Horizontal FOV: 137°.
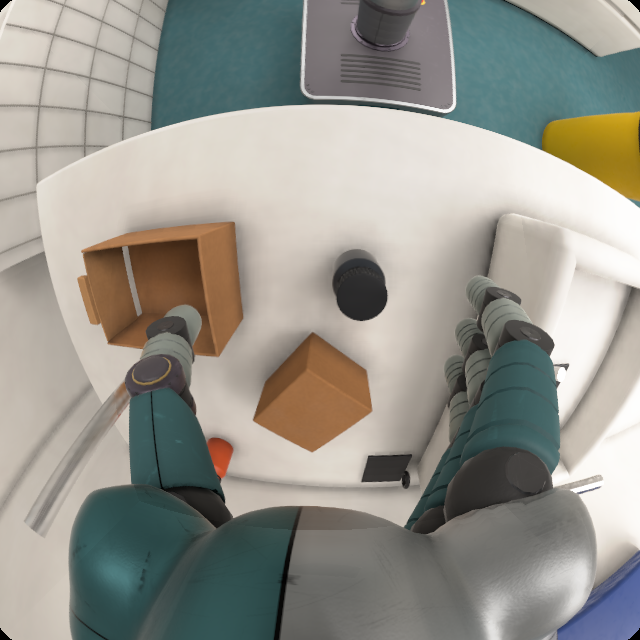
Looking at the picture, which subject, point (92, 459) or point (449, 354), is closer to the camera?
point (449, 354)

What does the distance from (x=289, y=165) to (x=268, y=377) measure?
0.32 metres

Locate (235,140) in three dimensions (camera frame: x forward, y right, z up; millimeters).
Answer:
(266, -104, 220)

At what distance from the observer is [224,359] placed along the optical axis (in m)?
0.42

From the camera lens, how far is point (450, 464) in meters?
0.09

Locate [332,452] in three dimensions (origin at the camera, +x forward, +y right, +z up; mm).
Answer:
(519, 26, -280)

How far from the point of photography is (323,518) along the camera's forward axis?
39 millimetres

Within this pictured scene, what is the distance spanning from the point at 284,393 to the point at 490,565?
1.021 feet

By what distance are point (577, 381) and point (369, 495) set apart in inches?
22.55

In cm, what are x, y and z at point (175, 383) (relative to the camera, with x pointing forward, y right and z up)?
(11.8, -7.2, -3.2)

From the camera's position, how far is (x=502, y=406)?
0.210ft

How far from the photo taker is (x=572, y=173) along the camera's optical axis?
233 millimetres

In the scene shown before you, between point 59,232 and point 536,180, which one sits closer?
point 536,180

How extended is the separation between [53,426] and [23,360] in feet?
0.93

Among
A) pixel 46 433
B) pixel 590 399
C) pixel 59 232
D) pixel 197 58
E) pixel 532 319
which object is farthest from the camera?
pixel 197 58

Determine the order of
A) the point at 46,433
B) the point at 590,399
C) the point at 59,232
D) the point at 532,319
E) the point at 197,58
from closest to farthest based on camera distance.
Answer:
the point at 532,319
the point at 59,232
the point at 590,399
the point at 46,433
the point at 197,58

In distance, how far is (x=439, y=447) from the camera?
16.71 inches

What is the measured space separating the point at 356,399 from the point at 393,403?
0.494ft

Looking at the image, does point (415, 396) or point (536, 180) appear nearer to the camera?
point (536, 180)

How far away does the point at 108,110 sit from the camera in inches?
23.53

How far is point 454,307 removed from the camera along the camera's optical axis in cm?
35.3

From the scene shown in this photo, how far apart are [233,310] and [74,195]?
0.38 m

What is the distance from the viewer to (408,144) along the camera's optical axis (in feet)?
0.85
